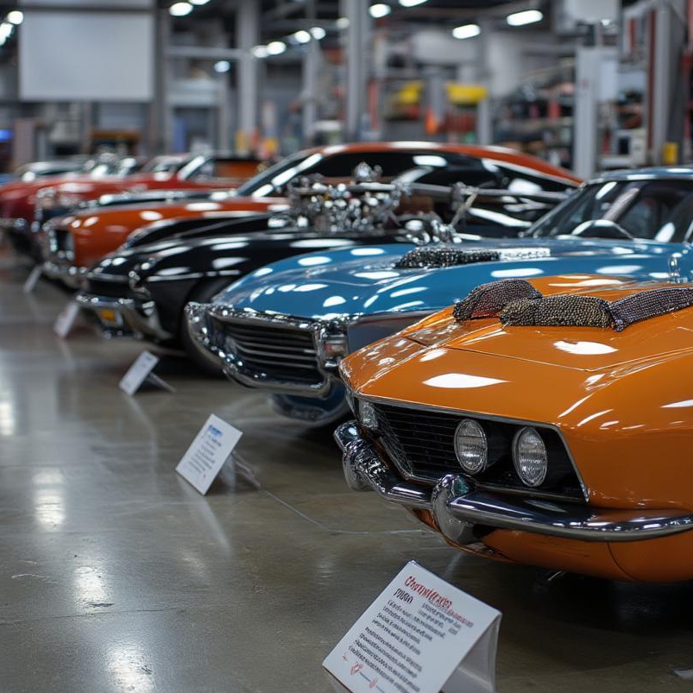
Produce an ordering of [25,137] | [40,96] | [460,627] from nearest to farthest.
1. [460,627]
2. [40,96]
3. [25,137]

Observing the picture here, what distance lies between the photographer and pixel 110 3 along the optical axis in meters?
22.6

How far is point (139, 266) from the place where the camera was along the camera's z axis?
7.53 metres

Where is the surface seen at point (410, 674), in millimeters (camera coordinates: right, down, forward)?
(145, 745, 2865)

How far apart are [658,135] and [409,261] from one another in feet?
21.1

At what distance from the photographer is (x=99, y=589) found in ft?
12.6

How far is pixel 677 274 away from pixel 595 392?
1.58 meters

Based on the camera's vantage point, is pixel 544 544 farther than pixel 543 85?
No

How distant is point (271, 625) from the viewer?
3.51 m

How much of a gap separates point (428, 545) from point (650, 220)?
2400mm

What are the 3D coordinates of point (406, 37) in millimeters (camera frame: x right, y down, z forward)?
(1426, -7390, 30238)

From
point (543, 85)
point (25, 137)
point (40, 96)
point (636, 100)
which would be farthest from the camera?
point (25, 137)

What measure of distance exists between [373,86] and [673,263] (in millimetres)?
20301

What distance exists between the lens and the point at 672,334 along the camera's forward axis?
3217mm

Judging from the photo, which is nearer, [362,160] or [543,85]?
[362,160]

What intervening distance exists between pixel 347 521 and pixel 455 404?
5.00 ft

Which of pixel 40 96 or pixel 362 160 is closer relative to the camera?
pixel 362 160

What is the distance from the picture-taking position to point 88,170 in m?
21.5

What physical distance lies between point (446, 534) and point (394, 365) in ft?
1.86

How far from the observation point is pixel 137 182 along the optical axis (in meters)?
14.6

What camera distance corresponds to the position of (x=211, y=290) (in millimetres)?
7423

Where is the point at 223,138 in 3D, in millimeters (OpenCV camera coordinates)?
(-3615, -6098, 37214)

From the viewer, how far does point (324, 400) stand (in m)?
5.92
